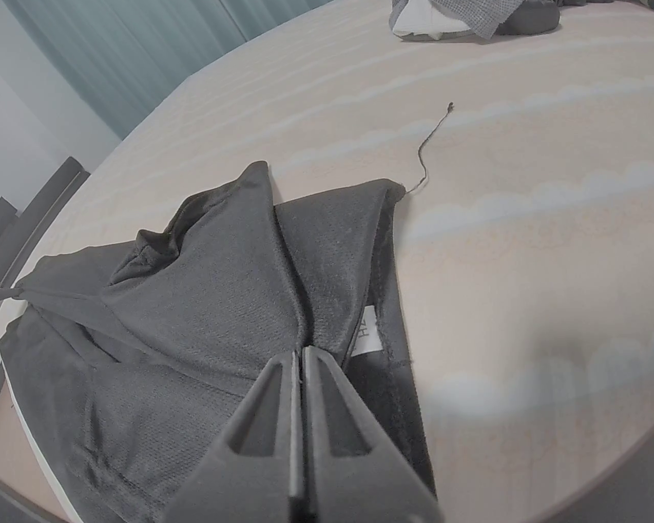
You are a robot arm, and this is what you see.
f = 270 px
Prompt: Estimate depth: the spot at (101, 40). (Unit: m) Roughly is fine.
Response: Seen from the camera, the spot at (101, 40) lies at a depth of 1.04 meters.

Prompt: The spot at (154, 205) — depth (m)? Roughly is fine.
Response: From the viewpoint of this photo, the spot at (154, 205) is 0.27 meters away.

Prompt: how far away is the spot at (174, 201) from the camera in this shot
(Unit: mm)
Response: The camera is separated from the spot at (174, 201) by 253 millimeters.

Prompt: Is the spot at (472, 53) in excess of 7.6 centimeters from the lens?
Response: yes

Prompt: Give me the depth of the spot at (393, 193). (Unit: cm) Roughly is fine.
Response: The spot at (393, 193) appears at a camera distance of 13 centimeters.

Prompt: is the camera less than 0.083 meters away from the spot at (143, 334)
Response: no

